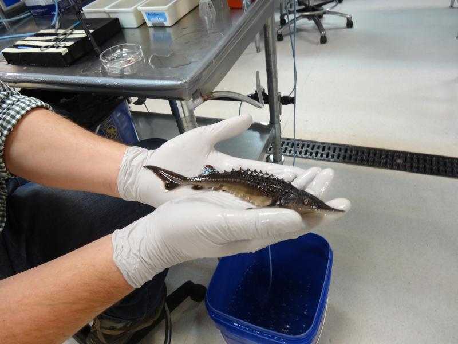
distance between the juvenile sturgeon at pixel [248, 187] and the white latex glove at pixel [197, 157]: 7.1cm
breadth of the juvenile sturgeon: 2.9cm
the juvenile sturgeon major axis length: 19.2cm
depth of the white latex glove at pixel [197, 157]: 42.2cm
